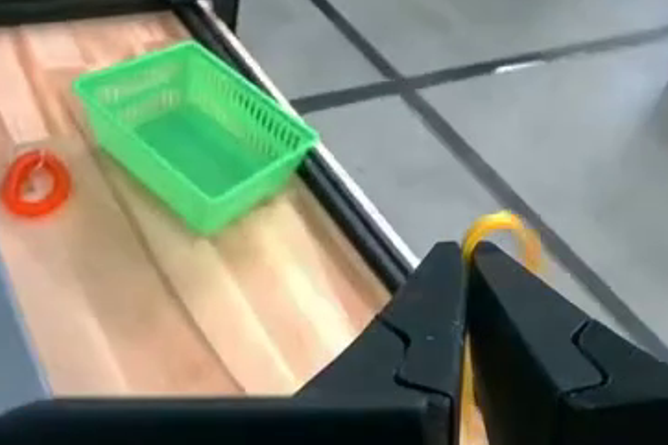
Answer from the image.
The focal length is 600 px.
teleop here, will the green basket @ 198,133 fit between the pads at 10 cm open? Yes or no?
no

